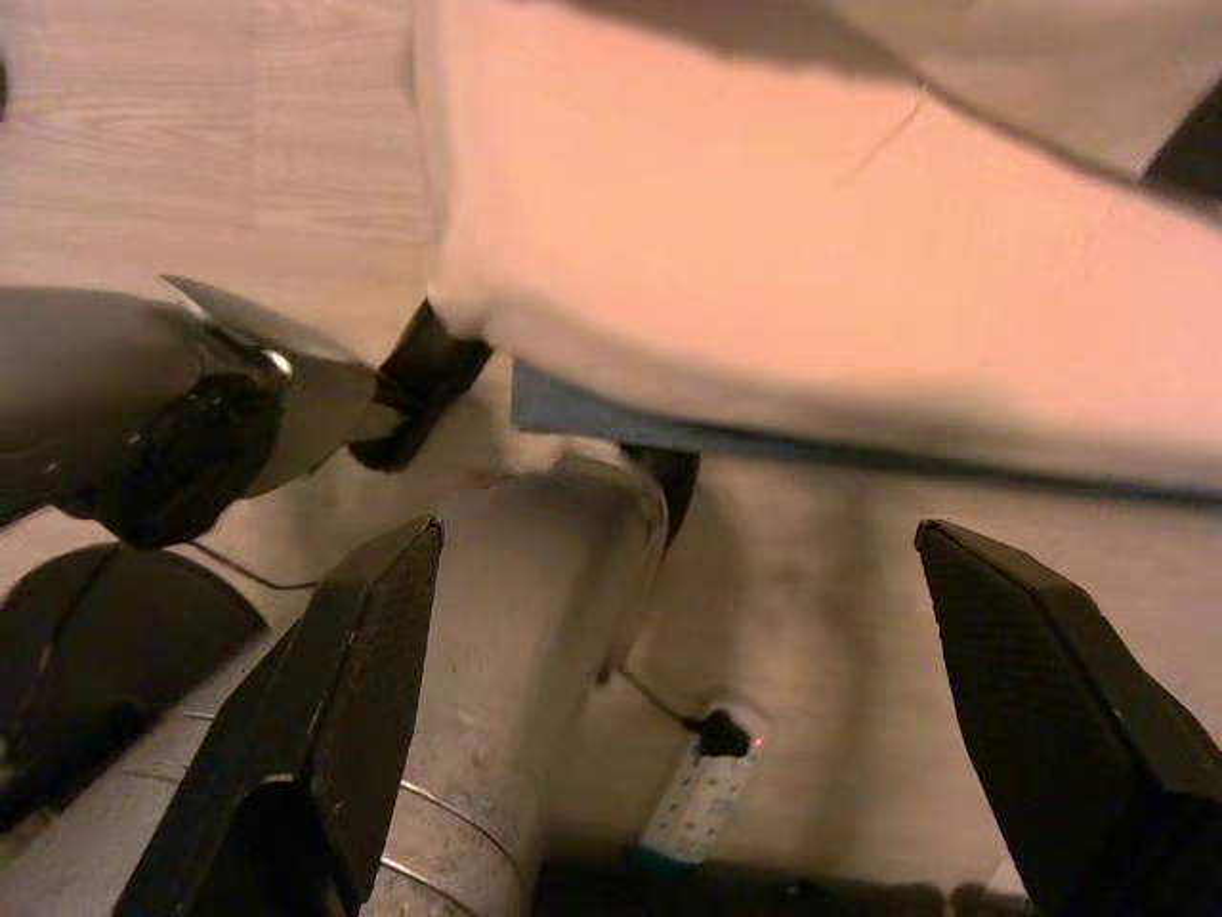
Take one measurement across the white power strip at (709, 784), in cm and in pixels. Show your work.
Physical span ≈ 6.0 cm
Opposite edges: (676, 767), (736, 799)
Apparent span = √((736 - 676)² + (799 - 767)²) = 68 px
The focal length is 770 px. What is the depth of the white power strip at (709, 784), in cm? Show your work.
Depth = focal length · physical span / apparent span = 770 · 6.0 / 68 = 67.9 cm
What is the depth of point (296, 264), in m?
0.595
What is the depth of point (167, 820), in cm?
6.4
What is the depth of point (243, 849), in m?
0.063
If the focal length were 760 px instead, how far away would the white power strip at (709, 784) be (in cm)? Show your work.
Depth = focal length · physical span / apparent span = 760 · 6.0 / 68 = 67.1 cm
